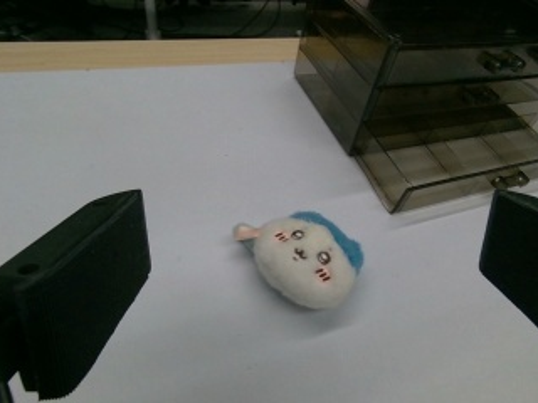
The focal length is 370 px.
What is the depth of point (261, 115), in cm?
34.0
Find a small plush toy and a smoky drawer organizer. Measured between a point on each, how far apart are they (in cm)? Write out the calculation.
Small plush toy: pixel (306, 256), depth ≈ 20.6 cm
Smoky drawer organizer: pixel (431, 76), depth ≈ 28.0 cm
Difference across the image ≈ 16.1 cm
Depth difference = 28.0 - 20.6 = 7.4 cm
Total distance = sqrt(difference across the image^2 + depth difference^2) = sqrt(16.1^2 + 7.4^2) = 17.7 cm
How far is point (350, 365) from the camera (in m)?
0.20
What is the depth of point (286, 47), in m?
0.47
